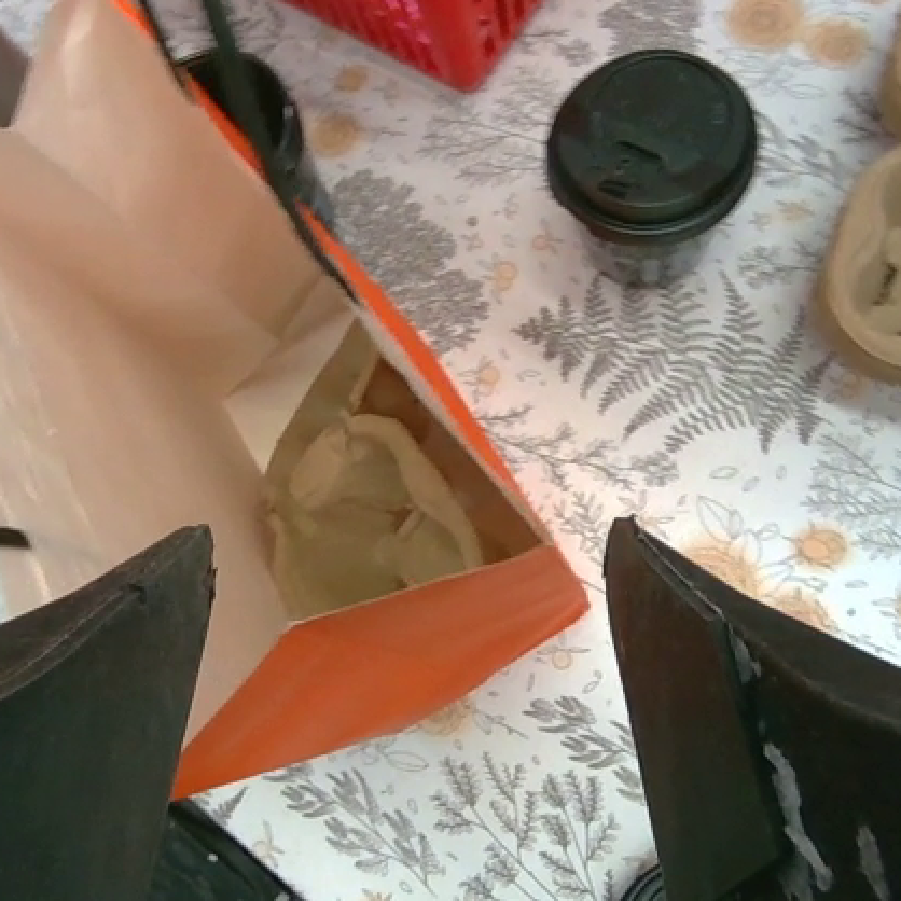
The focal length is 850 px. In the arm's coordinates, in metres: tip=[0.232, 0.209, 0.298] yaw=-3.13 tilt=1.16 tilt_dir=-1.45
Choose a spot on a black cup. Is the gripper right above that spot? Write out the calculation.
Black cup: at (654, 136)
Going straight down, the gripper lands at: (550, 629)
Offset right in the picture ≈ 0.060 m
Offset up in the picture ≈ 0.194 m
Picture right, in the arm's axes = (cos(yaw), sin(yaw)) = (cos(-3.13), sin(-3.13)) = (-1.000, -0.012)
Picture up, in the arm's axes = (-sin(yaw), cos(yaw)) = (0.012, -1.000)
Move = offset right * picture right + offset up * picture up = 0.060 * (-1.000, -0.012) + 0.194 * (0.012, -1.000) = (-0.058, -0.195) m
Goal = tip + move = (0.232, 0.209) + (-0.058, -0.195) = (0.174, 0.014) m
Length of the move = sqrt((-0.058)^2 + (-0.195)^2) = 0.203 m
Lined up (within 0.02 m)? 0.203 >= 0.02, so no
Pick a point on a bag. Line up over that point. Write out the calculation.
Bag: at (145, 363)
Going straight down, the gripper lands at: (550, 629)
Offset right in the picture ≈ -0.150 m
Offset up in the picture ≈ 0.101 m
Picture right, in the arm's axes = (cos(yaw), sin(yaw)) = (cos(-3.13), sin(-3.13)) = (-1.000, -0.012)
Picture up, in the arm's axes = (-sin(yaw), cos(yaw)) = (0.012, -1.000)
Move = offset right * picture right + offset up * picture up = -0.150 * (-1.000, -0.012) + 0.101 * (0.012, -1.000) = (0.151, -0.099) m
Goal = tip + move = (0.232, 0.209) + (0.151, -0.099) = (0.383, 0.110) m
Length of the move = sqrt(0.151^2 + (-0.099)^2) = 0.181 m
Lined up before moving (within 0.02 m)? 0.181 >= 0.02, so no
